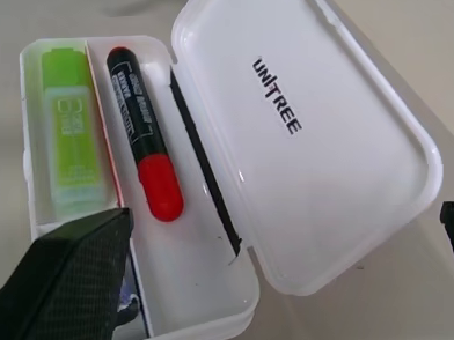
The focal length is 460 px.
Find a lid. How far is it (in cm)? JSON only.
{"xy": [326, 162], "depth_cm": 18.3}
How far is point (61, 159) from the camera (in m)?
0.223
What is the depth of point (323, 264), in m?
0.176
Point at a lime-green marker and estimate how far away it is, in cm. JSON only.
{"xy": [71, 130], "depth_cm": 23.6}
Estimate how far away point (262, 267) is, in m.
0.203
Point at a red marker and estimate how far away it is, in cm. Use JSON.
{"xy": [156, 171], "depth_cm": 22.4}
